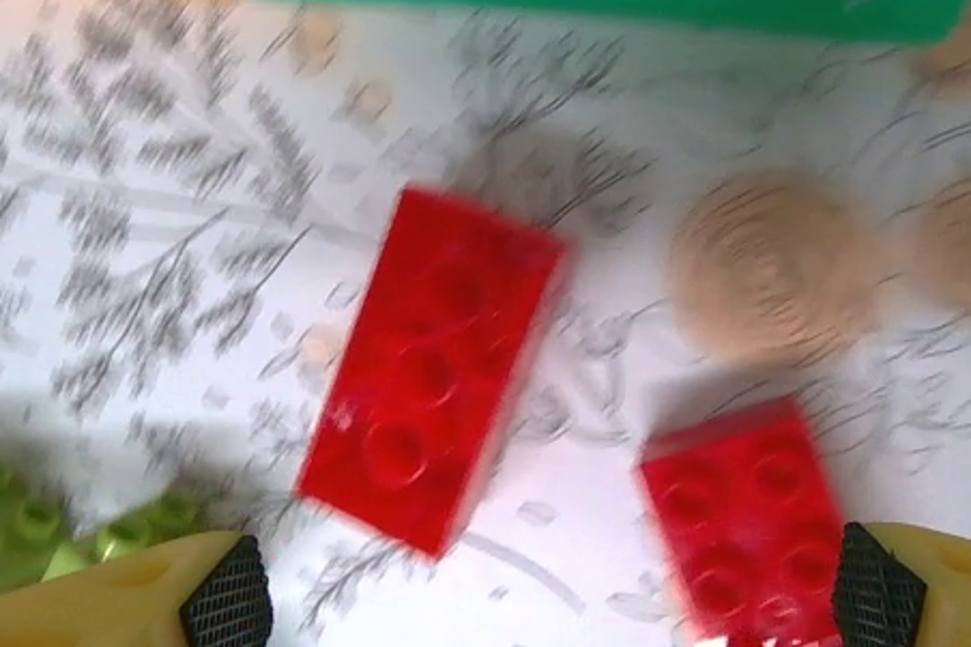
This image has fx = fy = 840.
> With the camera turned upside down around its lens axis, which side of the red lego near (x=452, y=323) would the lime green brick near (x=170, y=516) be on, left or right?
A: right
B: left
A
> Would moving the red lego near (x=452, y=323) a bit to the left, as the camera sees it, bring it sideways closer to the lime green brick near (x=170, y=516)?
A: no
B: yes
B
